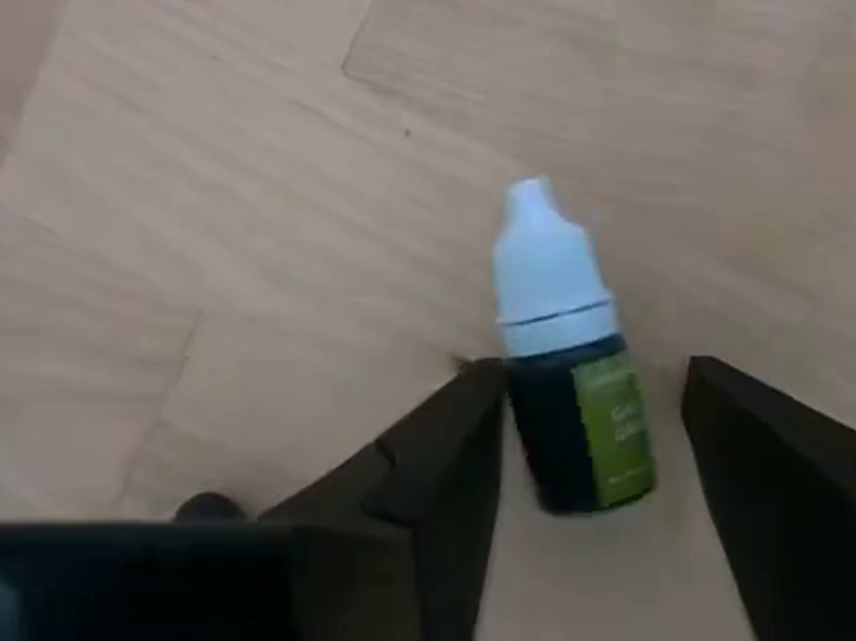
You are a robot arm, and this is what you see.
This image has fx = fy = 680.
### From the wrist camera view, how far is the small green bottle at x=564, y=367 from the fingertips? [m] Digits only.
0.015

